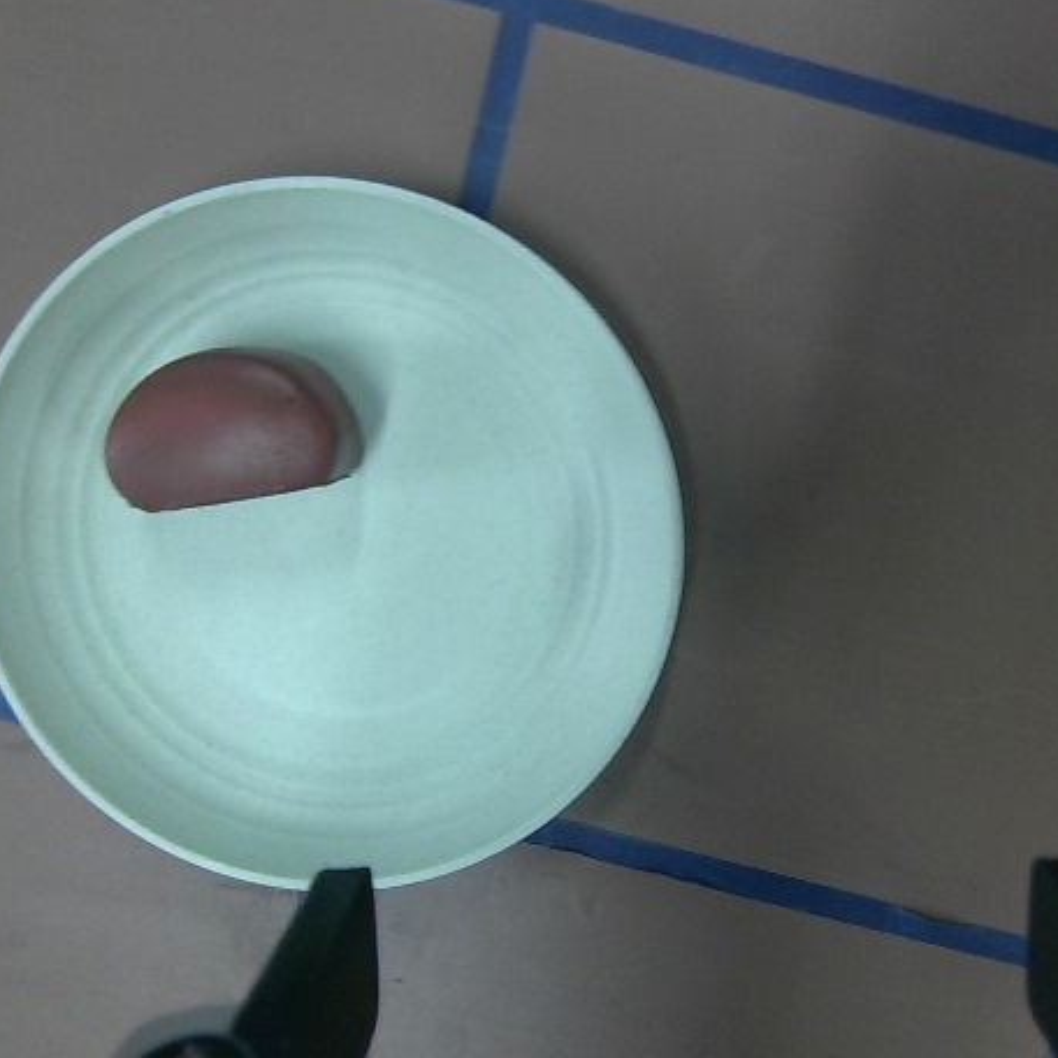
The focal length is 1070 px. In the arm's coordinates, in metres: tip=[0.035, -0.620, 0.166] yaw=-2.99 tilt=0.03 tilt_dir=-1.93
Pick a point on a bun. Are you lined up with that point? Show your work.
Bun: pixel (228, 428)
Spot straight below the gripper: (649, 664)
Gap right in the image ≈ -0.109 m
Gap up in the image ≈ 0.068 m
Image right, in the arm's axes = (cos(yaw), sin(yaw)) = (cos(-2.99), sin(-2.99)) = (-0.989, -0.151)
Image up, in the arm's axes = (-sin(yaw), cos(yaw)) = (0.151, -0.989)
Move = gap right * image right + gap up * image up = -0.109 * (-0.989, -0.151) + 0.068 * (0.151, -0.989) = (0.118, -0.051) m
New position = tip + move = (0.035, -0.620) + (0.118, -0.051) = (0.153, -0.671) m
Distance to move = sqrt(0.118^2 + (-0.051)^2) = 0.129 m
Lined up (within 0.02 m)? 0.129 >= 0.02, so no
